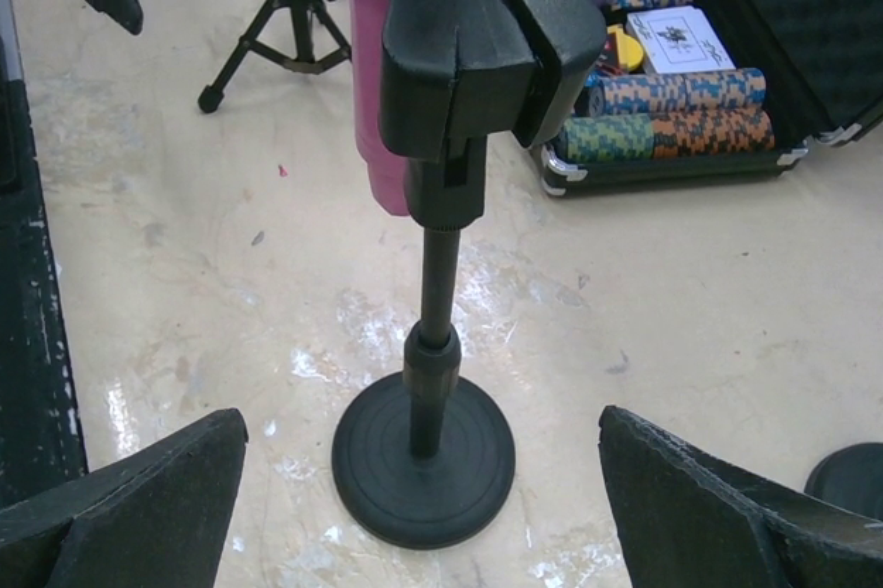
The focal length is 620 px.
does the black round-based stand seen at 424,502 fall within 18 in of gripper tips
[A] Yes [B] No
A
